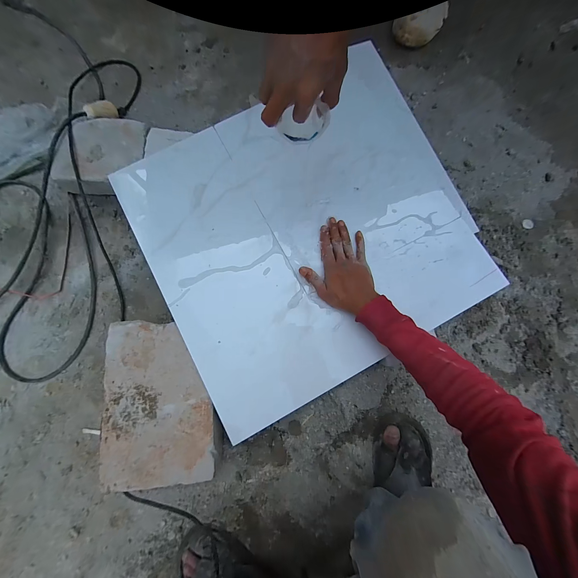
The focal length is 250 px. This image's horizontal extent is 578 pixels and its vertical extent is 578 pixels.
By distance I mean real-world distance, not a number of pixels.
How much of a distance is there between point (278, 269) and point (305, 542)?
51.2cm

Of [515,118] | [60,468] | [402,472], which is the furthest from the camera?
[515,118]

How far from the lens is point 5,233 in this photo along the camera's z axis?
582 millimetres

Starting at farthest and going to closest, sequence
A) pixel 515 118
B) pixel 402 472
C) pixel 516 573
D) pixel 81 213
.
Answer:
pixel 515 118
pixel 81 213
pixel 402 472
pixel 516 573

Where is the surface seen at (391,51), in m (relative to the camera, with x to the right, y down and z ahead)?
(0.280, -0.648, 0.677)

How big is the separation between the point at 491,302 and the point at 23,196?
3.624ft

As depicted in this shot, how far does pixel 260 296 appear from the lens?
48.1 cm

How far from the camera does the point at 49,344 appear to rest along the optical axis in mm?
552

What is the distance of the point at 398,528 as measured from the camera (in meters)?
0.179

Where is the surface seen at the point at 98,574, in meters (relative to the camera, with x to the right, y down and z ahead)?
(-0.356, 0.535, 0.465)

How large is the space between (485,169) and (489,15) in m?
0.449

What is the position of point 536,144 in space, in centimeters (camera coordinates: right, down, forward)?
(64.0, -37.2, 64.1)

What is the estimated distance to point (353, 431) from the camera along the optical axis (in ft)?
1.619

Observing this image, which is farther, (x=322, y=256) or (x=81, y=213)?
(x=81, y=213)

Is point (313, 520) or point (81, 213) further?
point (81, 213)

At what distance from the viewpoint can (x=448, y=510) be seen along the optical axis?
0.179 m

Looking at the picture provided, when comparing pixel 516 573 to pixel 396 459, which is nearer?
pixel 516 573

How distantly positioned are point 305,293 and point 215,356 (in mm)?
206

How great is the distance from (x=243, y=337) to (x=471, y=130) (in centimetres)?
76.5

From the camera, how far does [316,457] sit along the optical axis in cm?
50.3

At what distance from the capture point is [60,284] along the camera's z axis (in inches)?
22.53

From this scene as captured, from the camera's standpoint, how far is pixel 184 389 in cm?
46.0

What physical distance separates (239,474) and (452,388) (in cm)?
43.0
